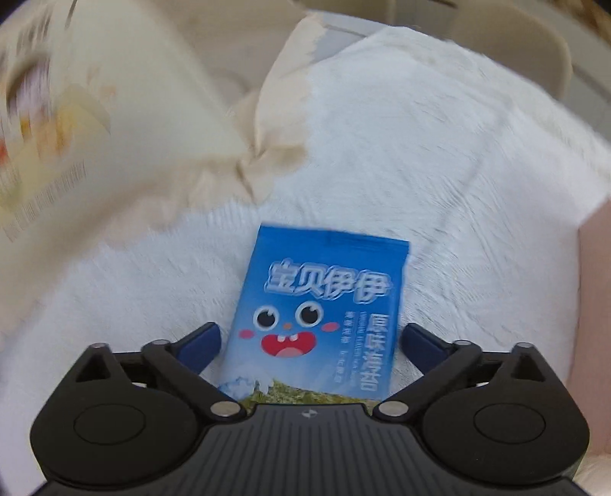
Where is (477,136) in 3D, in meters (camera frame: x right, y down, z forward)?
(0.156, -0.116, 0.217)

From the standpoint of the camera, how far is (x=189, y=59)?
0.510 ft

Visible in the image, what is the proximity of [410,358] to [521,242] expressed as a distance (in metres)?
0.13

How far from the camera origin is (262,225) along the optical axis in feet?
0.54

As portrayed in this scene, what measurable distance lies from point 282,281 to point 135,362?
8.8 centimetres

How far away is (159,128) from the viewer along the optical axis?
171 mm

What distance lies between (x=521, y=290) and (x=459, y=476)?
16.6cm

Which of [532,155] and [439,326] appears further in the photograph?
[532,155]

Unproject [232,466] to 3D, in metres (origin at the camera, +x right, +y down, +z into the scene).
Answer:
(-0.014, 0.037, 0.040)

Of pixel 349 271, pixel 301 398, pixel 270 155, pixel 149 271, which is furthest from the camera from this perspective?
pixel 270 155

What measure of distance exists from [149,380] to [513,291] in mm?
203

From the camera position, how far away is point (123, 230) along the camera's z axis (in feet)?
0.59

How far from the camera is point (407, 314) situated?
0.15 metres

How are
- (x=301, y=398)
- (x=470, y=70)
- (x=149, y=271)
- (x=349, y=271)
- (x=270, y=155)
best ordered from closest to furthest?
(x=301, y=398)
(x=349, y=271)
(x=149, y=271)
(x=270, y=155)
(x=470, y=70)

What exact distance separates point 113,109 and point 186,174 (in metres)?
0.08

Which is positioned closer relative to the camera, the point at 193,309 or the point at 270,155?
the point at 193,309

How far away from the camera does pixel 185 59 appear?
0.15m

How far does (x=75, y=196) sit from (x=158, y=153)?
82 millimetres

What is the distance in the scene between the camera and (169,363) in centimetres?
7.1

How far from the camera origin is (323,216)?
18.2cm

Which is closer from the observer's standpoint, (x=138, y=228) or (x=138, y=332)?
(x=138, y=332)

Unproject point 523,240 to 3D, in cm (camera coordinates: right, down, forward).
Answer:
(15.9, -1.4, 17.0)

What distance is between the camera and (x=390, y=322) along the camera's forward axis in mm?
131
